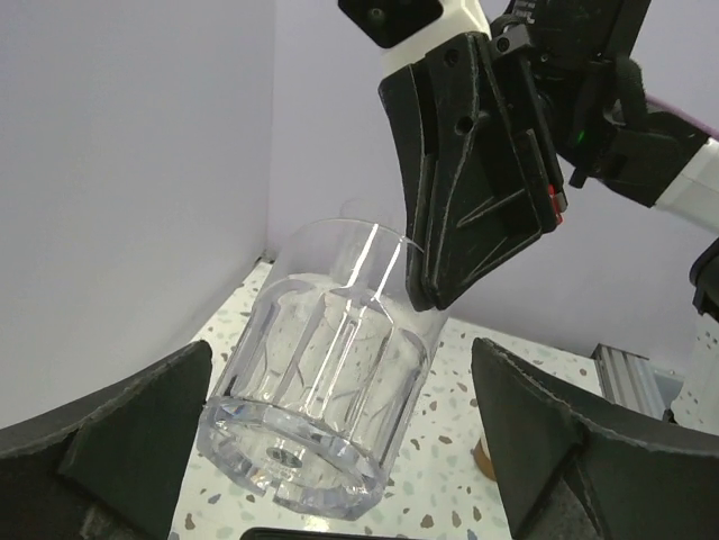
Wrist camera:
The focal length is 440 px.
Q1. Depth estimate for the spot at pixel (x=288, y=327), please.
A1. Approximately 151mm.

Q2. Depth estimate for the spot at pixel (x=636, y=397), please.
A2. Approximately 779mm.

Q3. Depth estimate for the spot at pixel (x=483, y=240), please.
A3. Approximately 200mm.

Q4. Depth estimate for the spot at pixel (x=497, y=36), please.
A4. Approximately 214mm.

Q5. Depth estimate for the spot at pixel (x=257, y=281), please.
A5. Approximately 878mm.

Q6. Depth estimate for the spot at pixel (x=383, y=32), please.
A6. Approximately 224mm.

